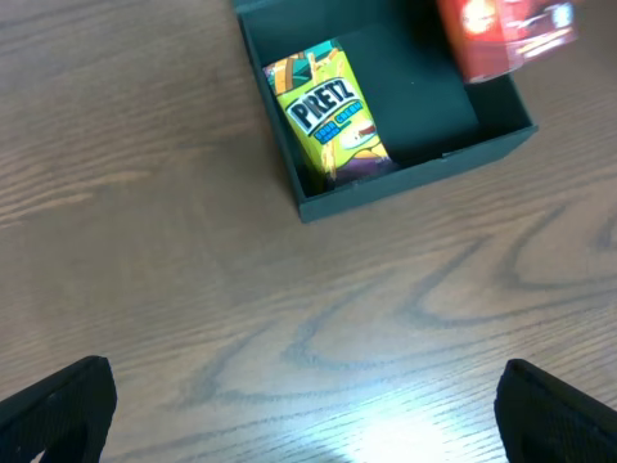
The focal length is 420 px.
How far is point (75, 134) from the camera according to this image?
429mm

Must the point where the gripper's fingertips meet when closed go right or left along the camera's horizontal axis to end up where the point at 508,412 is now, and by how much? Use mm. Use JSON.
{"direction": "right", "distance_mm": 46}

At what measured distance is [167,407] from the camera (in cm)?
37.9

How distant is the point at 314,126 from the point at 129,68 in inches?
8.68

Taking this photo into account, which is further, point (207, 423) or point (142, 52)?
point (142, 52)

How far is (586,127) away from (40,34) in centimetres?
58.3

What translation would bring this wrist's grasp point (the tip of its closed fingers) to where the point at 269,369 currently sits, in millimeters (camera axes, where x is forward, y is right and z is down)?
(287, -34, 93)

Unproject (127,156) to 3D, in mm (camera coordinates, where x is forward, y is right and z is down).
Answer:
(423, -185, -77)

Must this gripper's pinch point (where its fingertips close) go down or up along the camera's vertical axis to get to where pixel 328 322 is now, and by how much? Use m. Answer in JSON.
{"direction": "down", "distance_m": 0.050}

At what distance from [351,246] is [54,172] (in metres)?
0.311

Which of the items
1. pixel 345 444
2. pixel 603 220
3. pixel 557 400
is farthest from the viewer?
pixel 603 220

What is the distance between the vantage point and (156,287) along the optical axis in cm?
39.8

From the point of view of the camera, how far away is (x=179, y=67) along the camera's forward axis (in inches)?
17.26

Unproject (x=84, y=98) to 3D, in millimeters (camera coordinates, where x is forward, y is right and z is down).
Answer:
(436, -238, -141)

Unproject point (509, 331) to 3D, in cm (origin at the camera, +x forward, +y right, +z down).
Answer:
(38.1, 18.3, 9.1)

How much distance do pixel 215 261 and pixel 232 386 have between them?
11.6 centimetres

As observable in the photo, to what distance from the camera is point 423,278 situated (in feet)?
1.286

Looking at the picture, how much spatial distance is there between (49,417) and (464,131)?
418 mm

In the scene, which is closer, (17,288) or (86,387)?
(86,387)

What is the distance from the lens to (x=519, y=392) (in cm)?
8.6

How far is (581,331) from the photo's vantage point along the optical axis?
37.9 centimetres

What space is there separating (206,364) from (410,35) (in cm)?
38.7

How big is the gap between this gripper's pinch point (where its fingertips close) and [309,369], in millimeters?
300

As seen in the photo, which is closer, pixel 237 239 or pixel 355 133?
pixel 355 133

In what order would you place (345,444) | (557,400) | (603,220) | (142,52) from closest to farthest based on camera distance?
(557,400) < (345,444) < (603,220) < (142,52)

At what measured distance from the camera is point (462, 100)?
0.420 metres

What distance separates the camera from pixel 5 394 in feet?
1.264
